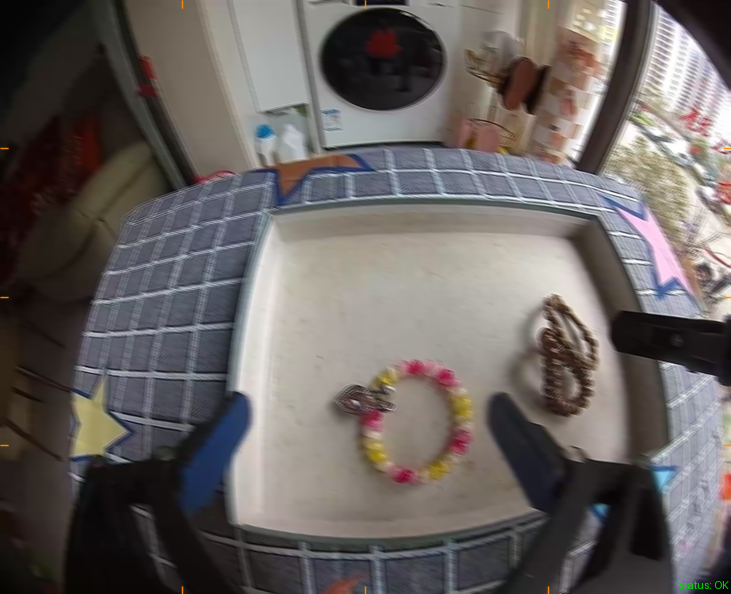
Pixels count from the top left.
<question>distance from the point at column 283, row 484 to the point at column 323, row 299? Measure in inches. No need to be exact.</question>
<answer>5</answer>
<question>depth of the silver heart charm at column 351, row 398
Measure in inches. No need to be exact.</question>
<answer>6</answer>
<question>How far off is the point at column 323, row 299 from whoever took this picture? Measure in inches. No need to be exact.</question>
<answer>8</answer>
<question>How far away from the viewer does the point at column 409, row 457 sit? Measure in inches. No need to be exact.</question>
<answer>6</answer>
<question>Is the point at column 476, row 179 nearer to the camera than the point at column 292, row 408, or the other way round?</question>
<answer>point at column 292, row 408</answer>
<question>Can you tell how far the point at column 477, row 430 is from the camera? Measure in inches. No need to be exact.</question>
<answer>6</answer>
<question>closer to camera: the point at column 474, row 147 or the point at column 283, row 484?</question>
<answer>point at column 283, row 484</answer>
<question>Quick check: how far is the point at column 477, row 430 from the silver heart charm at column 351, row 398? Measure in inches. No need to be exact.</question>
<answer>3</answer>
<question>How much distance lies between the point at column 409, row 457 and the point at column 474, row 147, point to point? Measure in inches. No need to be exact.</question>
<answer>49</answer>
